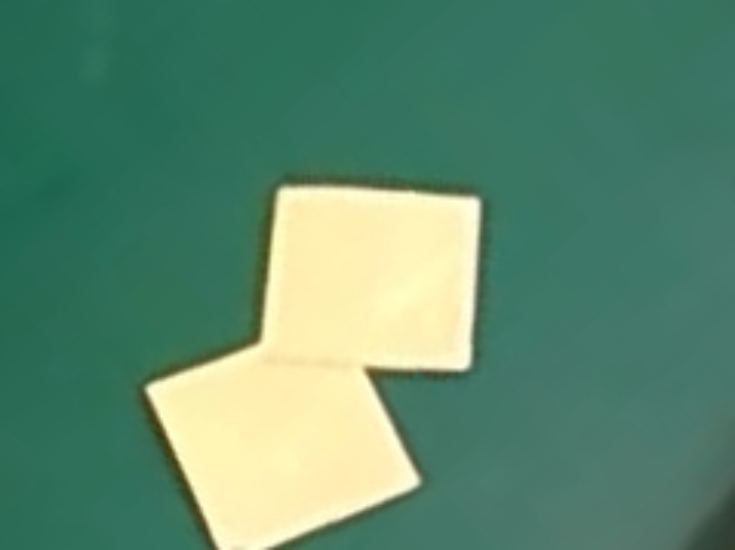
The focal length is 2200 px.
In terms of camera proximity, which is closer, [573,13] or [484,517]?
[484,517]

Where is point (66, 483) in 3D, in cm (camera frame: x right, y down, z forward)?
(-2.1, 1.5, 15.7)

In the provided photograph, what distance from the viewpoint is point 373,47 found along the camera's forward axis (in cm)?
17.6

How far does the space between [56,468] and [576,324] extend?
0.04 meters

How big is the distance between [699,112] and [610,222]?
13mm

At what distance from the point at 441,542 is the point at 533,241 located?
0.03 meters

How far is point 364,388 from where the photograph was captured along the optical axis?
161 mm

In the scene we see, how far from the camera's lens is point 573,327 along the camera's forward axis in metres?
0.16

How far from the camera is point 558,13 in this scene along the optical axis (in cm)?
17.8

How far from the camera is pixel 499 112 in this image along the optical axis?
0.17 metres

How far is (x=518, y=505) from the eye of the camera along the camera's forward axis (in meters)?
0.16

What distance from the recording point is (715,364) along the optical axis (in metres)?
0.16

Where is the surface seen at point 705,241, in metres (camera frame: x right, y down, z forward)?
(0.026, -0.003, 0.167)

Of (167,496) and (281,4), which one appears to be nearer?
(167,496)

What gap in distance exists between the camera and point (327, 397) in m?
0.16

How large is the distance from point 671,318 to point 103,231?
0.04 m

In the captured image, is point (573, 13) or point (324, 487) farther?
point (573, 13)

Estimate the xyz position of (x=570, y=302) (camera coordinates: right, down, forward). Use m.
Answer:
(0.015, 0.002, 0.165)

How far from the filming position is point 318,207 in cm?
16.8
